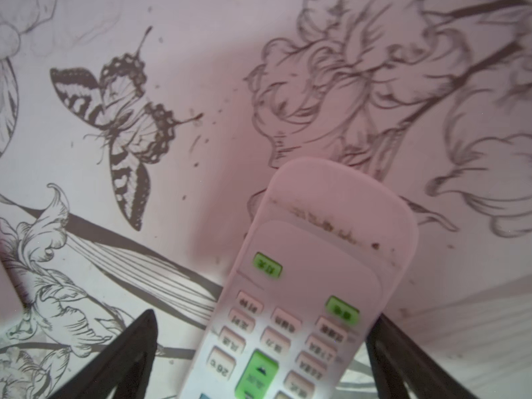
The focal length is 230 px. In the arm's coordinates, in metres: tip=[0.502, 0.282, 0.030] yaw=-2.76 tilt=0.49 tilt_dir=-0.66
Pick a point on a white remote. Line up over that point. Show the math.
White remote: pixel (325, 256)
Where the gripper would land: (256, 322)
Offset right in the image ≈ 0.028 m
Offset up in the image ≈ 0.029 m
Image right, in the arm's axes = (cos(yaw), sin(yaw)) = (cos(-2.76), sin(-2.76)) = (-0.928, -0.372)
Image up, in the arm's axes = (-sin(yaw), cos(yaw)) = (0.372, -0.928)
Move = offset right * image right + offset up * image up = 0.028 * (-0.928, -0.372) + 0.029 * (0.372, -0.928) = (-0.015, -0.037) m
New position = tip + move = (0.502, 0.282) + (-0.015, -0.037) = (0.487, 0.245) m
Length of the move = sqrt((-0.015)^2 + (-0.037)^2) = 0.040 m
Lined up to begin with (within 0.02 m)? 0.040 >= 0.02, so no
